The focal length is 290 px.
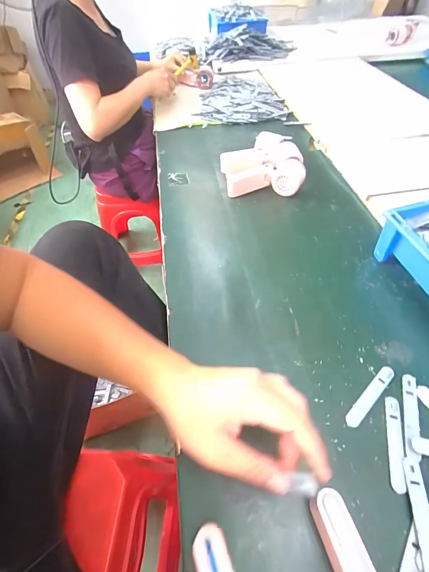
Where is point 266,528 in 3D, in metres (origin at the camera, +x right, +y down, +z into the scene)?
(0.049, 0.230, 0.276)

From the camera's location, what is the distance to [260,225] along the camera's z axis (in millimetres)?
548

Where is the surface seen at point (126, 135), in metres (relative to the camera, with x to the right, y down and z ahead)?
(-0.295, -0.502, 0.969)

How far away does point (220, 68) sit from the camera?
44.70 inches

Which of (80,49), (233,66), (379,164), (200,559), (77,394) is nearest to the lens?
(200,559)

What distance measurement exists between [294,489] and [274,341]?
7.59 inches

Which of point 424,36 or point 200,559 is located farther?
point 424,36

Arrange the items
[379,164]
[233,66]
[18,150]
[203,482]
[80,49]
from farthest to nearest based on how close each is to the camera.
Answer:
1. [18,150]
2. [233,66]
3. [379,164]
4. [80,49]
5. [203,482]

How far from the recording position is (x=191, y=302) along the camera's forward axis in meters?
0.449

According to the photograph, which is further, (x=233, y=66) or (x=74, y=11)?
(x=233, y=66)

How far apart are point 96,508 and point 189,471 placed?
0.277 metres

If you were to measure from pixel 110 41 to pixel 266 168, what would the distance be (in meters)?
0.733

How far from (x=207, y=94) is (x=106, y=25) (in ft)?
1.320

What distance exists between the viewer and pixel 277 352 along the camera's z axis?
15.29 inches

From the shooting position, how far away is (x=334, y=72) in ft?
3.406

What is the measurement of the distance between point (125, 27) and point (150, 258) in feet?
3.847

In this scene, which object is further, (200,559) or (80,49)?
(80,49)

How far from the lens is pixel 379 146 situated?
1.016 m

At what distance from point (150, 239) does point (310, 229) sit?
1.274m

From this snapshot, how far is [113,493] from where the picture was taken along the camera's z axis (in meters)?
0.476

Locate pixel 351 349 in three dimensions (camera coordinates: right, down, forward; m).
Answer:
(0.184, 0.085, 0.388)

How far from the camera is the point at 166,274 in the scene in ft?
1.586

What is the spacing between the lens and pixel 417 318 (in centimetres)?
41.7
